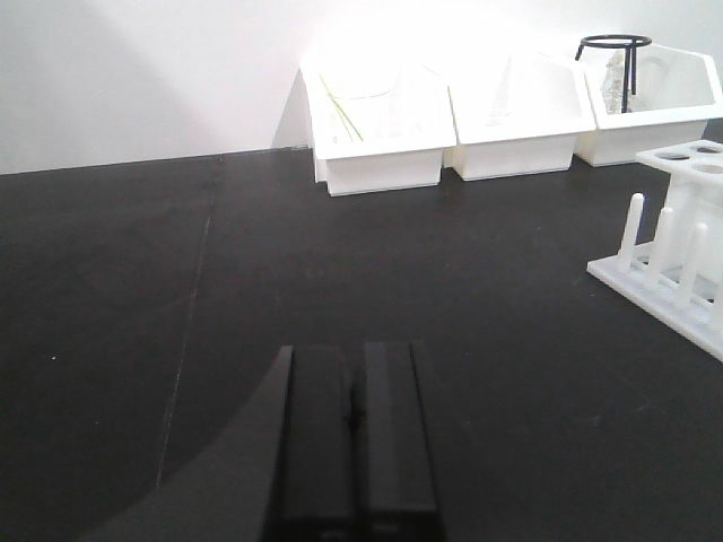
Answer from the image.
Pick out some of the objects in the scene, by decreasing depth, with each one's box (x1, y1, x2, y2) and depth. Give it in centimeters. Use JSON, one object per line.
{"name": "white plastic bin", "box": [433, 53, 595, 181], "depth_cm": 76.7}
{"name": "white plastic bin", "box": [302, 59, 455, 195], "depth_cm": 69.7}
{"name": "white plastic bin", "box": [576, 44, 723, 166], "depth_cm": 69.1}
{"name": "black ring stand", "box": [575, 34, 652, 113], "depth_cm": 66.0}
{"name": "white peg rack", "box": [587, 140, 723, 361], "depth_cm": 42.8}

